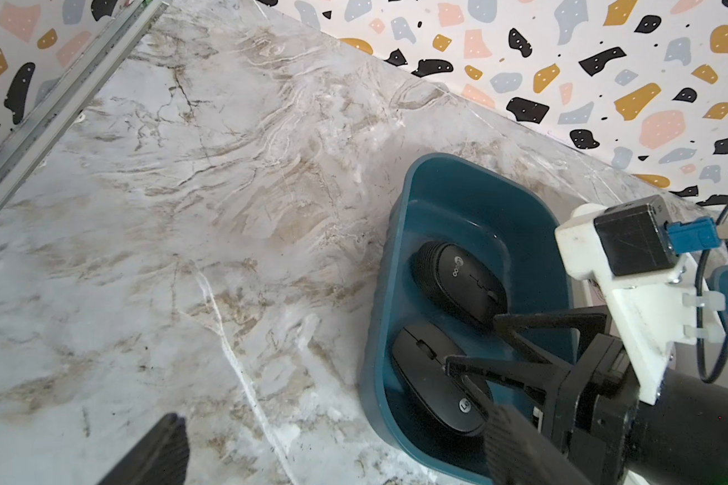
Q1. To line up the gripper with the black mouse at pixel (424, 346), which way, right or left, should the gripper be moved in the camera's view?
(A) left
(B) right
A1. B

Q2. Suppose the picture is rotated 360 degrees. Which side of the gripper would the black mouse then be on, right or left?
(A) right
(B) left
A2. A

